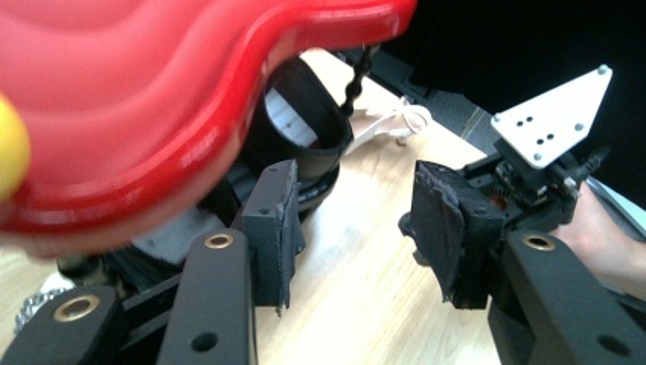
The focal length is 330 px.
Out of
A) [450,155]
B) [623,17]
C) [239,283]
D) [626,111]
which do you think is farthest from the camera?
[626,111]

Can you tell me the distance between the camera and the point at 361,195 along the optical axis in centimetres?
49.9

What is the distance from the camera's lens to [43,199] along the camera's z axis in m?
0.094

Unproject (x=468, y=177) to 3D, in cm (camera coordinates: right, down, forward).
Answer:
(13.5, -0.5, 30.7)

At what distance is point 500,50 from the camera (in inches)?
48.13

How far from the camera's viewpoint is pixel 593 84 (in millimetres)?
252

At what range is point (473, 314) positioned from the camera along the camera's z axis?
43.1 centimetres

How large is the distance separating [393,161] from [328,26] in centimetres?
39.6

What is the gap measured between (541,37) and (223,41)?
133.0cm

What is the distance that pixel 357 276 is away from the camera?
0.430 meters

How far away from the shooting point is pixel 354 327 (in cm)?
39.4

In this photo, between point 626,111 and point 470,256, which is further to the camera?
point 626,111

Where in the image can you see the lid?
(153, 99)

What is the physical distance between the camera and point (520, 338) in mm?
67

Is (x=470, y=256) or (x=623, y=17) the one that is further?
(x=623, y=17)

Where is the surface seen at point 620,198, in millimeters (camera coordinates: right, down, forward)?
(1342, 72, 1479)

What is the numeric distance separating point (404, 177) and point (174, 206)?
18.05 inches

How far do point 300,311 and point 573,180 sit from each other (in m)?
0.303
